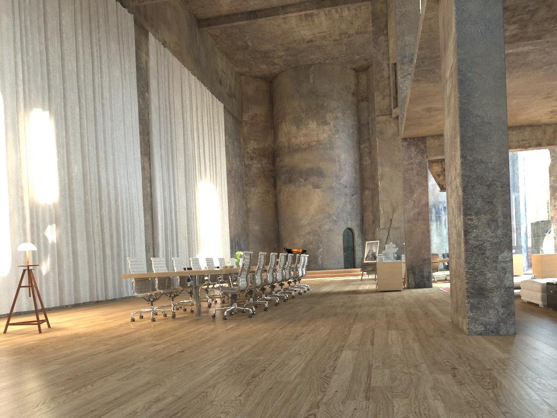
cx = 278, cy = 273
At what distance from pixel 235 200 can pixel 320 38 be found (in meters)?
8.90

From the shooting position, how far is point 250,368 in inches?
147

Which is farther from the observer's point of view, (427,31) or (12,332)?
(12,332)

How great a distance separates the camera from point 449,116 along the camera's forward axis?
5.35 m

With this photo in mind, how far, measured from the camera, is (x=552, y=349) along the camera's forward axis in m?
3.91

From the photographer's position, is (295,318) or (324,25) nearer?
(295,318)

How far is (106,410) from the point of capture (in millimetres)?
2797

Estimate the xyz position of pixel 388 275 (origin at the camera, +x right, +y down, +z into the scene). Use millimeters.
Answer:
(2656, 35, 11526)

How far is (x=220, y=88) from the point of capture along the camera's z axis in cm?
2342

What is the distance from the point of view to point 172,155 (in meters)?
17.2

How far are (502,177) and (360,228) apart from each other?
74.5ft

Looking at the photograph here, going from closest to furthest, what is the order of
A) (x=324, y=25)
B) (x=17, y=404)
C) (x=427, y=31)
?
(x=17, y=404) → (x=427, y=31) → (x=324, y=25)

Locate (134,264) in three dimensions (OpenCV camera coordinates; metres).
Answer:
(-2.34, -0.15, 7.73)

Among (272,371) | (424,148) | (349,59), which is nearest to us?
(272,371)

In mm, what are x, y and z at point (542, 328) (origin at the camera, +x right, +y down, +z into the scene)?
(2742, 570, 4973)

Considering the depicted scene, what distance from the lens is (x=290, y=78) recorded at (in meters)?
26.5

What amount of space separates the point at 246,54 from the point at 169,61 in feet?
27.2

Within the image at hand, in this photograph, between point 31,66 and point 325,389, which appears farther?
point 31,66

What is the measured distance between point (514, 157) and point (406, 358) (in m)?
27.6

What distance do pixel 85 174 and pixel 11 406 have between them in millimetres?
10138

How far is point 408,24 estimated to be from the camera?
12.1 metres

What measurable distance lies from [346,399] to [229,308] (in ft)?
16.1

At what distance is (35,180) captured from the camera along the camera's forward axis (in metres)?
10.3
